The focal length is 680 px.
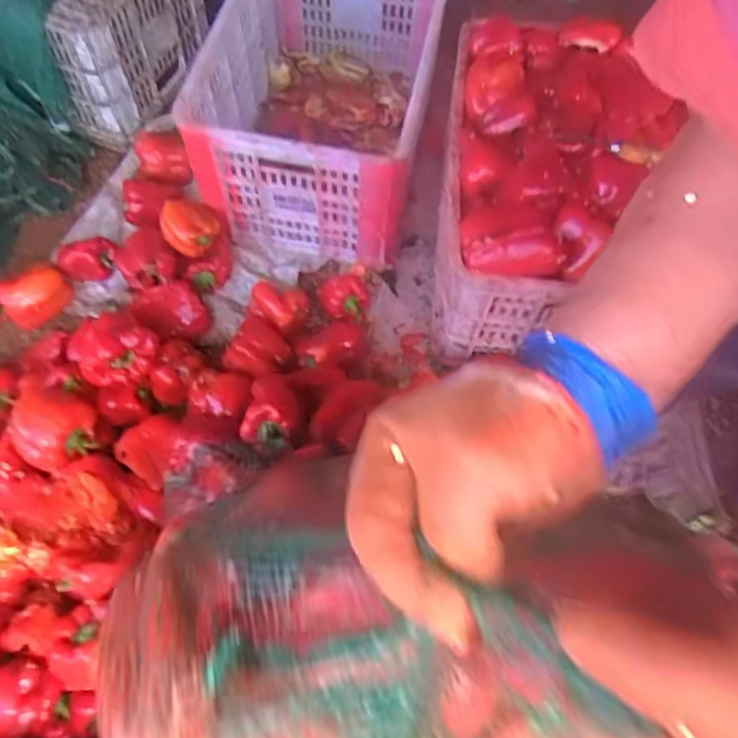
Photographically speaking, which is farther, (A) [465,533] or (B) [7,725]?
(B) [7,725]

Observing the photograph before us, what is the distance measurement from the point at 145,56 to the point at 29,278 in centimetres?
48.3

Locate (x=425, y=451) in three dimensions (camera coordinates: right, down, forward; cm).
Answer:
(2.1, 3.1, 27.6)

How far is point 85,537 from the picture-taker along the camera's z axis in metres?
0.885

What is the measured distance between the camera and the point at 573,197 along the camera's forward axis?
899 mm

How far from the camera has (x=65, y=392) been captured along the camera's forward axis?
972 millimetres

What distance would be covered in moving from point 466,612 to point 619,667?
5.4 cm

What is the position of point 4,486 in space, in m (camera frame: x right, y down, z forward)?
(-0.469, 0.146, 0.885)

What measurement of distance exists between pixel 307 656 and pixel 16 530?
632 millimetres

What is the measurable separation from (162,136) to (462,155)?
58.7 cm

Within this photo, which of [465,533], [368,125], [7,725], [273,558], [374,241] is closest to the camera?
[465,533]

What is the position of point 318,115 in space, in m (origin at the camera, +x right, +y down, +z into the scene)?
(-0.098, -0.492, 1.263)

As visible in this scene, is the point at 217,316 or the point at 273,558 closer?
the point at 273,558

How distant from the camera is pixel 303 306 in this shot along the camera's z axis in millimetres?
1082

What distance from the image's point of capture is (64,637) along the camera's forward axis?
2.714ft

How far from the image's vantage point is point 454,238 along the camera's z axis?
0.916 m

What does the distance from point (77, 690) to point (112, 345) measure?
1.396ft

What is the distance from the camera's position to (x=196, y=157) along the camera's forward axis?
1014 mm

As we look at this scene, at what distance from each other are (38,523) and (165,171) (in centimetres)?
64.3

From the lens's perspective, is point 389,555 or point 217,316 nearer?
point 389,555

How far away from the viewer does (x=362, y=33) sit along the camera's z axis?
1.319m

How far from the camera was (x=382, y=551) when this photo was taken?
0.912 ft

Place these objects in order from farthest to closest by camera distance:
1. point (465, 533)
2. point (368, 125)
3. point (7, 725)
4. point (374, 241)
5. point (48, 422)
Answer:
point (368, 125) > point (374, 241) > point (48, 422) > point (7, 725) > point (465, 533)
